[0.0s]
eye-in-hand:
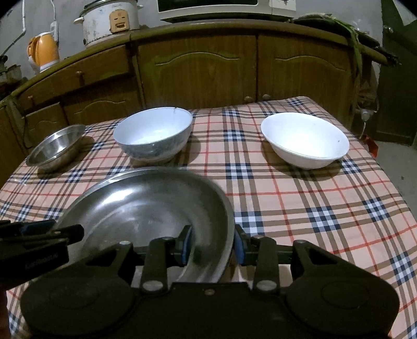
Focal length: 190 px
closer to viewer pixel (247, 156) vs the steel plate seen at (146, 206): steel plate seen at (146, 206)
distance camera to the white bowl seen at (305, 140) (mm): 317
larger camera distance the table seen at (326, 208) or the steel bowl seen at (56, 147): steel bowl
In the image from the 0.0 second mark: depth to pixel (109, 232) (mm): 189
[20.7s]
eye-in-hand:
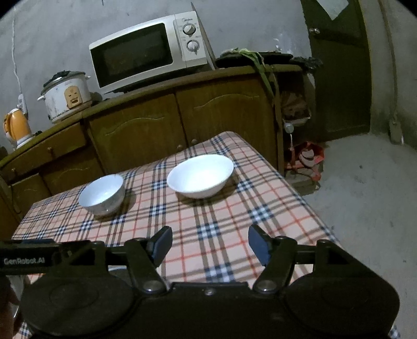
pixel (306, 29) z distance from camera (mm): 924
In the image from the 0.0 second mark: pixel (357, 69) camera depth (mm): 429
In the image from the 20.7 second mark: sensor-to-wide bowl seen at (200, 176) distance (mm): 476
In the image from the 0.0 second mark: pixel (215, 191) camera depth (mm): 179
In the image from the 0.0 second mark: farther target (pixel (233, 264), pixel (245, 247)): pixel (233, 264)
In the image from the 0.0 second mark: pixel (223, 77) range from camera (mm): 537
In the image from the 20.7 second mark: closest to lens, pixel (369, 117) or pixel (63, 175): pixel (63, 175)
